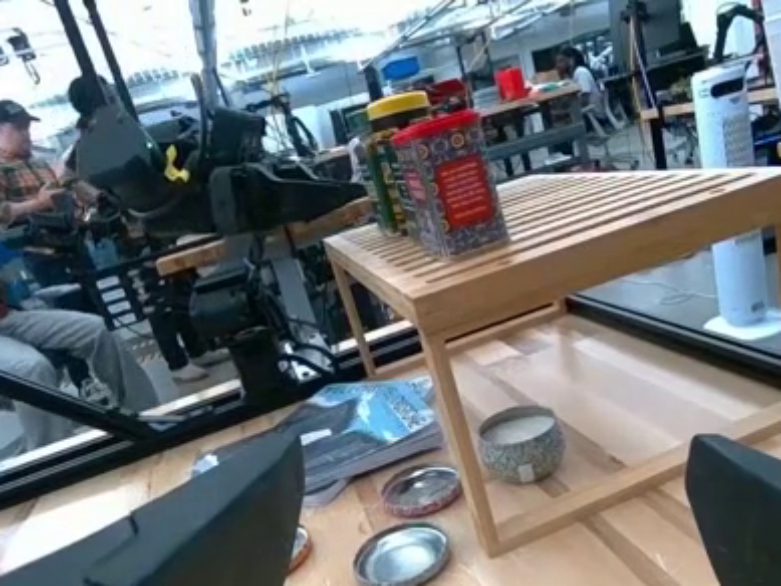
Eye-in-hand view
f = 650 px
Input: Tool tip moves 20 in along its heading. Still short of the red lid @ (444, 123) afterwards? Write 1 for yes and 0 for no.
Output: 0
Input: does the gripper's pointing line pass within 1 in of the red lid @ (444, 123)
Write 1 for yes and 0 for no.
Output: 0
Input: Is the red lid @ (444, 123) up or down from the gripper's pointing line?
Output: up
